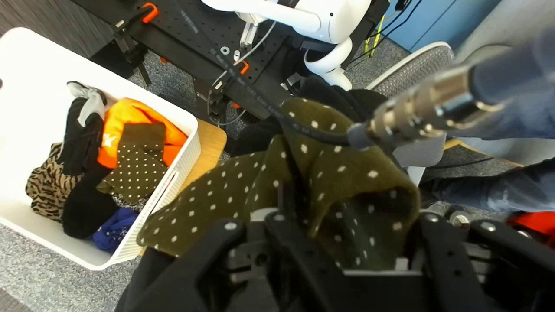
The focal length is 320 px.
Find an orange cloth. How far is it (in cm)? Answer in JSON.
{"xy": [130, 112], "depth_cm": 64.8}
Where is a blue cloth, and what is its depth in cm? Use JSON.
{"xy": [109, 236], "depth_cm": 58.7}
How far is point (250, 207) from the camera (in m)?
0.135
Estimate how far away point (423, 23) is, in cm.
165.0
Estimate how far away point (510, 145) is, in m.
1.196
